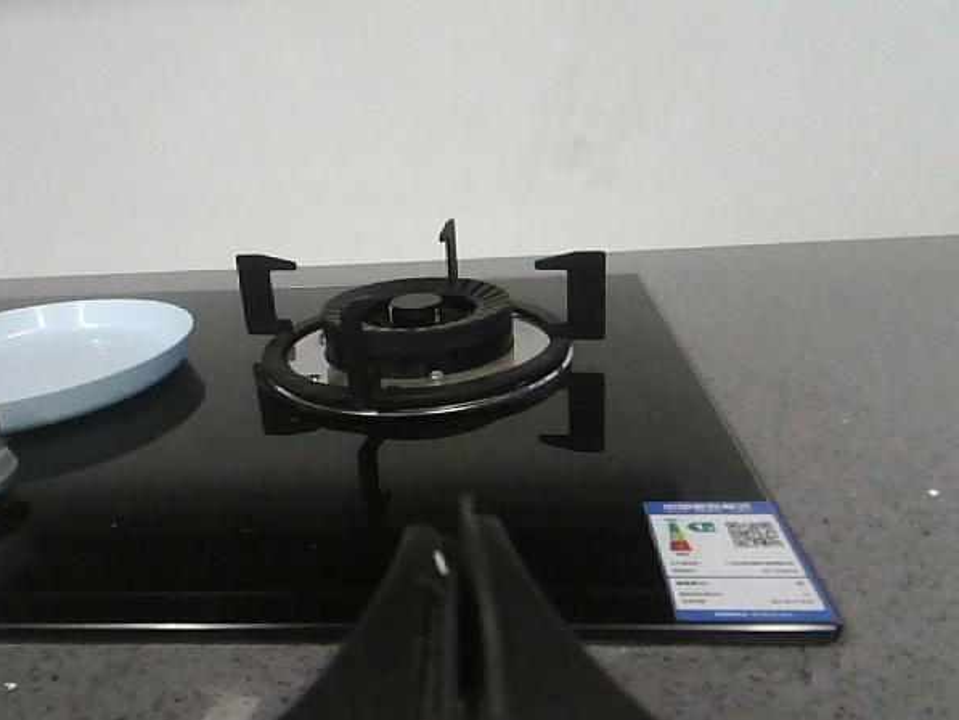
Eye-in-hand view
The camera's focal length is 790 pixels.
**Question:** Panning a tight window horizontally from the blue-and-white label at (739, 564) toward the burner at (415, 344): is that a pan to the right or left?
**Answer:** left

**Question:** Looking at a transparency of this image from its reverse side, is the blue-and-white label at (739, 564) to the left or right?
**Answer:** left

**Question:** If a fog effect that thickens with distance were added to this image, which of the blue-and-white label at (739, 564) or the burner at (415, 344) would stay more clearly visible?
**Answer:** the blue-and-white label

